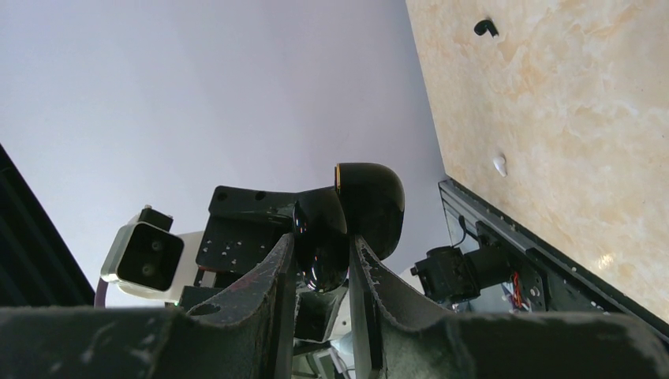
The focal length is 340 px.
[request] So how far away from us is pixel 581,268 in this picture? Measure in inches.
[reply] Close to 15.2in.
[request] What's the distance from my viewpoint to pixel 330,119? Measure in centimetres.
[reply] The depth is 78.0cm.
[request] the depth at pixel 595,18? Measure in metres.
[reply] Depth: 0.260m.
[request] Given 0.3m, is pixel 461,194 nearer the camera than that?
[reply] No.
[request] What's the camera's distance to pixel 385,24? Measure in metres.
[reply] Approximately 0.726m.
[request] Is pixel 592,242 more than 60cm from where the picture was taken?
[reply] No.
